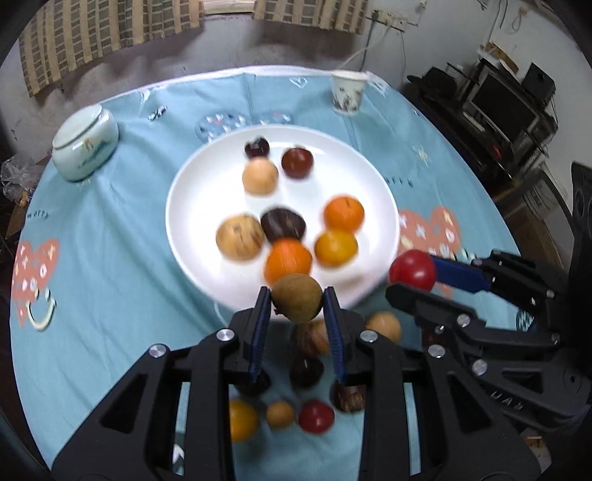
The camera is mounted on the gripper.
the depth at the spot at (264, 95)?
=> About 38.7 centimetres.
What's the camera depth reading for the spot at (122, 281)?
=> About 18.7 centimetres.
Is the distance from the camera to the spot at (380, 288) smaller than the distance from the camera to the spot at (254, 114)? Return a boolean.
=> True
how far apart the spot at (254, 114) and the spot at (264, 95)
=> About 7.5 centimetres.
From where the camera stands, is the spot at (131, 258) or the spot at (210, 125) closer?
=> The spot at (131, 258).
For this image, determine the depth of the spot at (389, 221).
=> About 24.3 centimetres.
